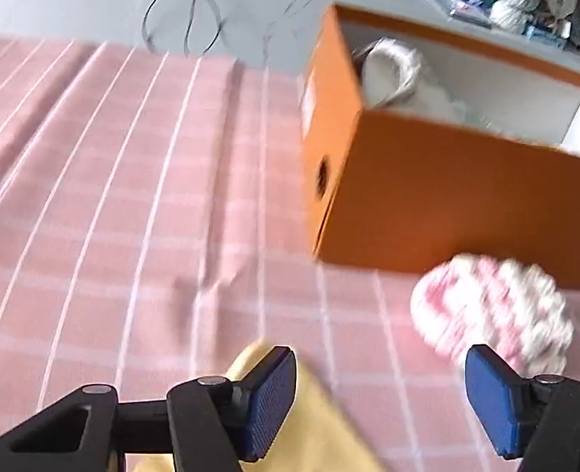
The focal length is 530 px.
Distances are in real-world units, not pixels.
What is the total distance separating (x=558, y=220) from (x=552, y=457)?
0.300 metres

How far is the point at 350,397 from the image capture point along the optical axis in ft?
0.903

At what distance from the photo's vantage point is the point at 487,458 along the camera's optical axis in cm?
25.5

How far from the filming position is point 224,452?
7.7 cm

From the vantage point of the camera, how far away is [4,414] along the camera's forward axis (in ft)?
0.736

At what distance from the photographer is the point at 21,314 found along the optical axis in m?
0.271

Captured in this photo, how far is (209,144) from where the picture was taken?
434mm

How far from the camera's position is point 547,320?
291 millimetres

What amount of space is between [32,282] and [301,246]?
0.584ft

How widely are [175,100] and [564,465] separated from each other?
46.9 cm

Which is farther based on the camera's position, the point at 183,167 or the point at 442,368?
the point at 183,167

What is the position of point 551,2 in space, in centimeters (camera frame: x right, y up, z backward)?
(82.6, 77.3, -145.1)

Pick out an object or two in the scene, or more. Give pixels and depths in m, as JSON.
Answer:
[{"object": "open orange box", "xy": [493, 197], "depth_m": 0.313}, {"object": "pink-and-white knitted ball", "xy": [493, 312], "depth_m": 0.299}, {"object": "yellow cloth", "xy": [309, 439], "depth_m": 0.248}, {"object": "tablecloth", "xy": [25, 218], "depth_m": 0.327}]

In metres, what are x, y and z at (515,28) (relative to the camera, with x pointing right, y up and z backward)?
(0.690, 0.661, -1.467)

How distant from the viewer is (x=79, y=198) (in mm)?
352

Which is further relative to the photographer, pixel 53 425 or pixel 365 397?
pixel 365 397

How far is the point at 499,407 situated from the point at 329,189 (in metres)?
0.230

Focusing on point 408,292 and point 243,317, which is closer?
point 243,317
